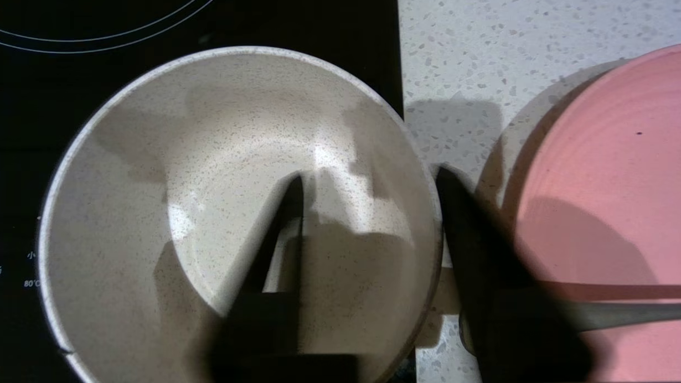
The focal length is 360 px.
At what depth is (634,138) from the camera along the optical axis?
0.165m

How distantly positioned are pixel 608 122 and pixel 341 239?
0.438 feet

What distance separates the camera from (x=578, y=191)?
16.2cm

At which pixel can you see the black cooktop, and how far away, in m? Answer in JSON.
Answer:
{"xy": [97, 15], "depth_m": 0.170}

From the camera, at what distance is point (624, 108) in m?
0.164

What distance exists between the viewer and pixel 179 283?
14.3 cm

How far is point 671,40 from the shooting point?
0.594ft

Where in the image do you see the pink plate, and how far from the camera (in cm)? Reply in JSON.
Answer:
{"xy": [605, 176], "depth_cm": 16.3}

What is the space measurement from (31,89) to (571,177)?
248mm

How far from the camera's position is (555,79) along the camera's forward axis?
176 millimetres

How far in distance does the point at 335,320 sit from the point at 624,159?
14.9 centimetres

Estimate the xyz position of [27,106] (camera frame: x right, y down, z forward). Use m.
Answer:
(-0.141, -0.038, 0.162)

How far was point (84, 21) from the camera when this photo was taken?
16.9 cm

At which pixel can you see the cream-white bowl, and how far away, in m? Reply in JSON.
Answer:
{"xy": [151, 215], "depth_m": 0.141}

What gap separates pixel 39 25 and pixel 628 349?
11.84 inches

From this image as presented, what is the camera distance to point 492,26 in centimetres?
18.0

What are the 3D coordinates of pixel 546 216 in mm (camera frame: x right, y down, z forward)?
(92, 11, 159)
